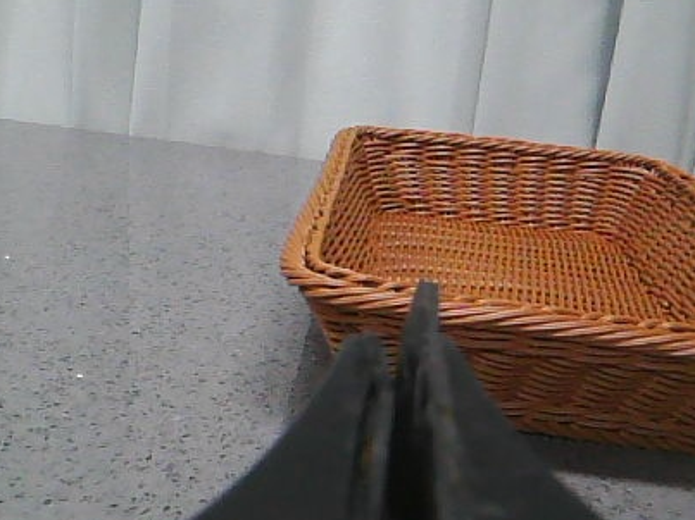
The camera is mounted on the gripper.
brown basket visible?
yes
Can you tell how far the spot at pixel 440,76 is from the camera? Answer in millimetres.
755 millimetres
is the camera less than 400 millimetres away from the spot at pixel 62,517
yes
